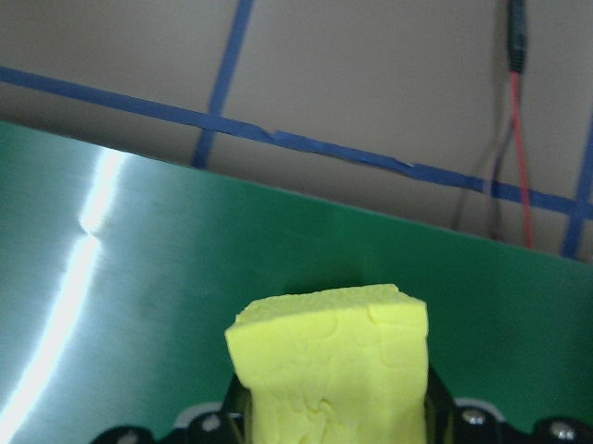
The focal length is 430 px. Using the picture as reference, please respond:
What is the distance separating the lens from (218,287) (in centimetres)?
20.3

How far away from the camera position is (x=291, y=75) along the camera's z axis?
10.92 inches

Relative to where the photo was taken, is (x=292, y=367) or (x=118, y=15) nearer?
(x=292, y=367)

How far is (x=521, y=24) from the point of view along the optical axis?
0.873 feet

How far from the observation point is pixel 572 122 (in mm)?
265

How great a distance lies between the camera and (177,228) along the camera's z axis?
0.205m

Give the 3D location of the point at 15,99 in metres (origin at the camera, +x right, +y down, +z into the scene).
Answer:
(-0.191, -0.082, 0.286)

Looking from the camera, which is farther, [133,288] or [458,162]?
[458,162]

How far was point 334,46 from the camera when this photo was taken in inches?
10.88

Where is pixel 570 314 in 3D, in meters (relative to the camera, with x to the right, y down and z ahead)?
(0.124, 0.043, 0.196)

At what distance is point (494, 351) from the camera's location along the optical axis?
196mm

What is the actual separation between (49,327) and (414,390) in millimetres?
171

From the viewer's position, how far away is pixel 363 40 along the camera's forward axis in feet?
0.903

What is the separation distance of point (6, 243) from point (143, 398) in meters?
0.100

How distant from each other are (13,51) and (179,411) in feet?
0.860

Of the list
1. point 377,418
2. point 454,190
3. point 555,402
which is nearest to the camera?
point 377,418

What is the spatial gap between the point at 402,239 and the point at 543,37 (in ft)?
0.580
